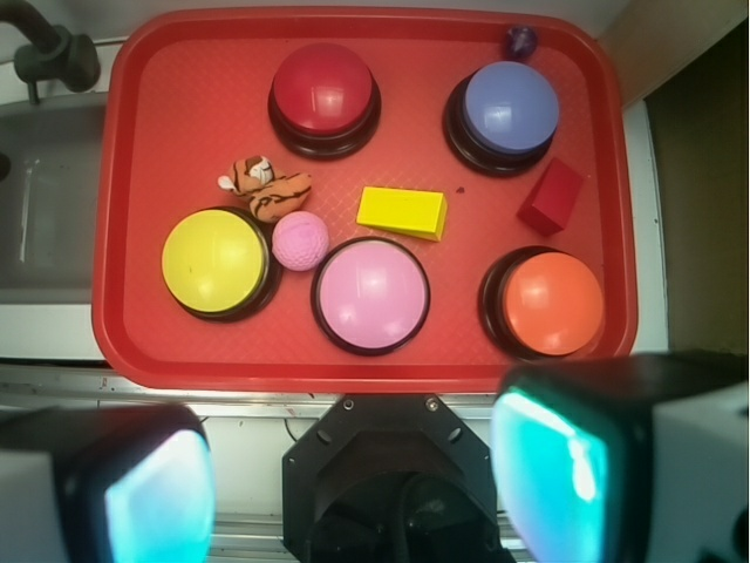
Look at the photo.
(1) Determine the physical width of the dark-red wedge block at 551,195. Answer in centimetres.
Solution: 3.3 cm
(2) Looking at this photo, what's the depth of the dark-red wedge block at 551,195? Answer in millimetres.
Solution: 284 mm
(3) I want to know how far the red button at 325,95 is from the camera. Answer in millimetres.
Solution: 275 mm
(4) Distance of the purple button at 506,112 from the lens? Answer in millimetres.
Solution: 271 mm
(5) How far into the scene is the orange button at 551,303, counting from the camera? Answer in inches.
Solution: 10.3 in
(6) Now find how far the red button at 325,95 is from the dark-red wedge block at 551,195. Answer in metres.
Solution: 0.182 m
